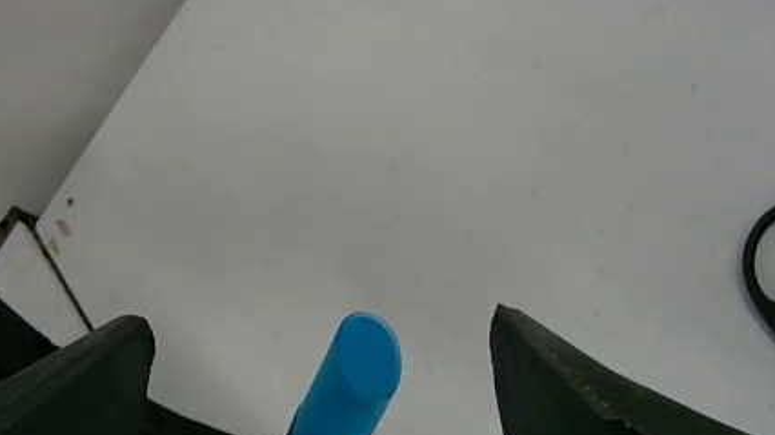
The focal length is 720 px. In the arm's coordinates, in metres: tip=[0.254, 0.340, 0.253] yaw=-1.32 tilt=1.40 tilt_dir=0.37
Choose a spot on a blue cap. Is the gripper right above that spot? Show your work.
Blue cap: at (346, 399)
Going straight down, the gripper lands at: (356, 344)
Error right in the image ≈ -0.002 m
Error up in the image ≈ -0.012 m
Image right, in the arm's axes = (cos(yaw), sin(yaw)) = (cos(-1.32), sin(-1.32)) = (0.248, -0.969)
Image up, in the arm's axes = (-sin(yaw), cos(yaw)) = (0.969, 0.248)
Move = error right × image right + error up × image up = -0.002 × (0.248, -0.969) + (-0.012) × (0.969, 0.248) = (-0.012, -0.001) m
Target = tip + move = (0.254, 0.340) + (-0.012, -0.001) = (0.242, 0.339) m
Distance to move = √((-0.012)² + (-0.001)²) = 0.012 m
Lined up (within 0.02 m)? 0.012 < 0.02, so yes
